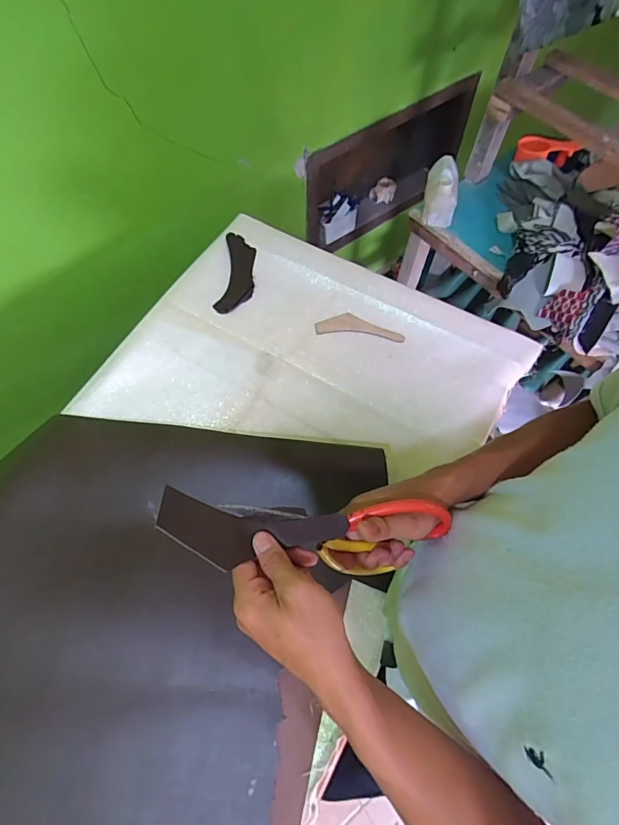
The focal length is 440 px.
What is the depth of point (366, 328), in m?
0.76
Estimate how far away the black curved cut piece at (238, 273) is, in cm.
80.5
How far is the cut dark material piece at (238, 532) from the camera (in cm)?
35.8
